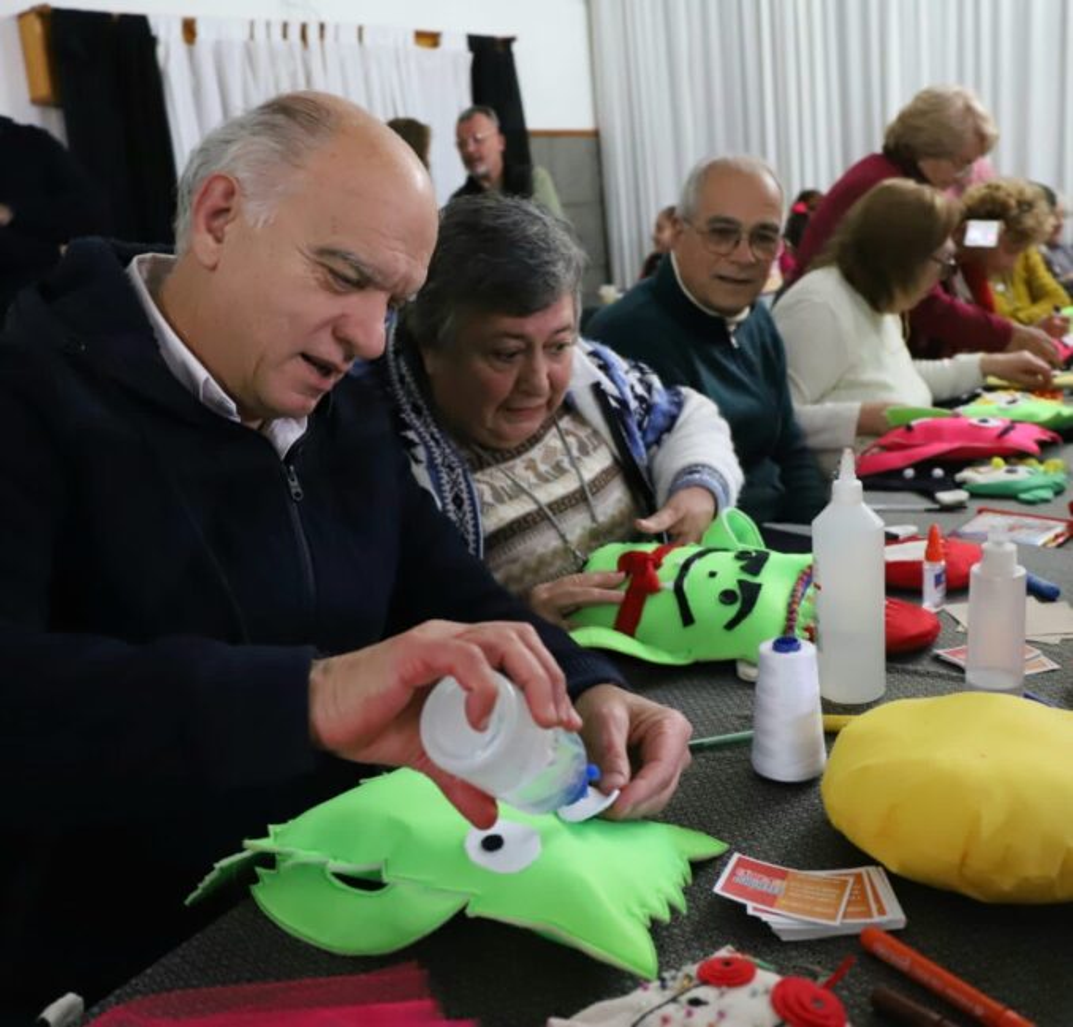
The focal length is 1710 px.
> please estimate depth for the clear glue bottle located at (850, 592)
4.5 ft, roughly.
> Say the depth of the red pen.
3.3 ft, roughly.
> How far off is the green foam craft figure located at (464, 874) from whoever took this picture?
It's 3.6 ft away.
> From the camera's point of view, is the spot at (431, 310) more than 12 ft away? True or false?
False
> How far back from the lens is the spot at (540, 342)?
5.4 ft or so.
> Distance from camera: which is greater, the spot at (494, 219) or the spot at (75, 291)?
The spot at (494, 219), I'd say.
